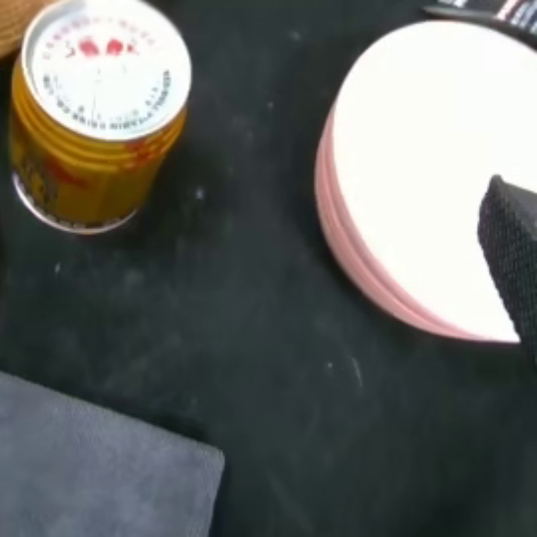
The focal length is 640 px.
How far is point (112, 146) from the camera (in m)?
0.222
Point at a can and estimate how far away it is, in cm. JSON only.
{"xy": [104, 62], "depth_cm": 22.3}
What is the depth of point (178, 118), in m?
0.230
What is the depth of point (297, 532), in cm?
27.2
